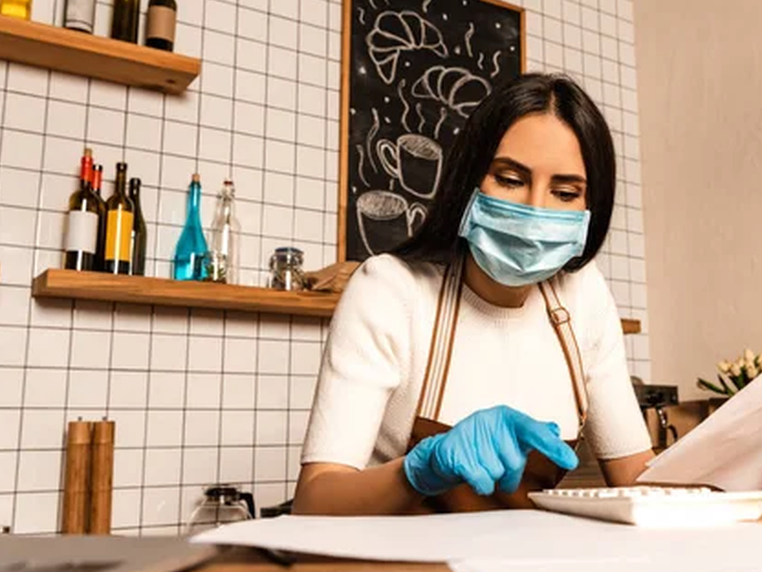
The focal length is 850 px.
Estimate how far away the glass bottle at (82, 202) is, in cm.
197.8
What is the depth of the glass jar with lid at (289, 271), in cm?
224.4
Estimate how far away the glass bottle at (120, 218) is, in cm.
201.0
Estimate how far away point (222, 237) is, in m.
2.227
